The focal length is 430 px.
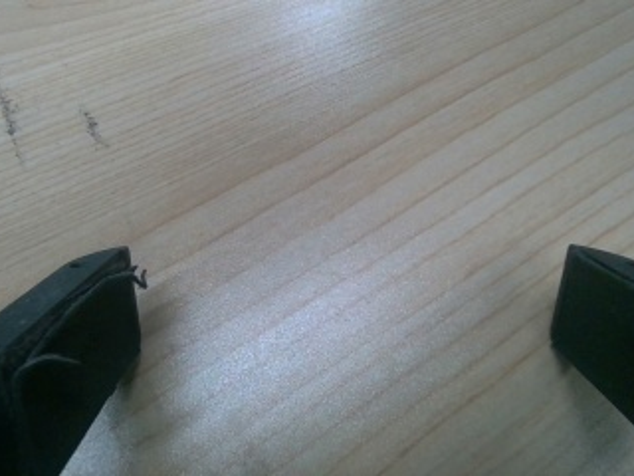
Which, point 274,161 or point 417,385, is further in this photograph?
point 274,161

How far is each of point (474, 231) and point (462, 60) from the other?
0.061m

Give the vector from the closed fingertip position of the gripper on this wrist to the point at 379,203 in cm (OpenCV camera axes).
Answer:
(1.1, -1.7, 0.0)

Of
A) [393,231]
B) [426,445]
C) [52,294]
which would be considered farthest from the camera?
[393,231]

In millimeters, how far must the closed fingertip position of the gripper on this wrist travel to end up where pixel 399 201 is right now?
24

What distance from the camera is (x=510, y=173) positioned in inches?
4.73

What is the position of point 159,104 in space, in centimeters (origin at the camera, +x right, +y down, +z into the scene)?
(-4.7, -4.0, 12.6)

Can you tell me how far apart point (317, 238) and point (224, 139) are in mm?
41

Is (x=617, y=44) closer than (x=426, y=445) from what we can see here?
No

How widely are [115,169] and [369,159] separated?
0.229 ft

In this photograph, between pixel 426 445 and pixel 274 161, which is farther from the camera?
pixel 274 161

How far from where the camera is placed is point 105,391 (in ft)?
0.239

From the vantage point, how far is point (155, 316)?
0.323ft

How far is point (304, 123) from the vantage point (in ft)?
0.409

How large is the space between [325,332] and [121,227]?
0.191ft

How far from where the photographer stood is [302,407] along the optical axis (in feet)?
0.299

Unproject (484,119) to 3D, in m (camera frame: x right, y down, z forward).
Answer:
(0.049, -0.035, 0.128)

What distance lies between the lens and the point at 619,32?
0.483ft

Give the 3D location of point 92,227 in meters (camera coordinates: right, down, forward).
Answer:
(-0.058, -0.003, 0.108)

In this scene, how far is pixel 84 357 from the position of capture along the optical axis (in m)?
0.067

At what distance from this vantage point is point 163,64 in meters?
0.133

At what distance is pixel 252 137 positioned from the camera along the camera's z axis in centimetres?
12.2

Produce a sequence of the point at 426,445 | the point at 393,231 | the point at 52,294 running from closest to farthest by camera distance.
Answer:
the point at 52,294
the point at 426,445
the point at 393,231

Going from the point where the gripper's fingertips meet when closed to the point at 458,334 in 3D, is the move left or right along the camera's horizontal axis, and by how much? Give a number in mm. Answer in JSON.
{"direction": "right", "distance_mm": 27}

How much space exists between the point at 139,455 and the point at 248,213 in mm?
60

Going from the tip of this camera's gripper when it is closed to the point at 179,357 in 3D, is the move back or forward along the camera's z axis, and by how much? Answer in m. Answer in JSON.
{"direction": "back", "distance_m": 0.019}
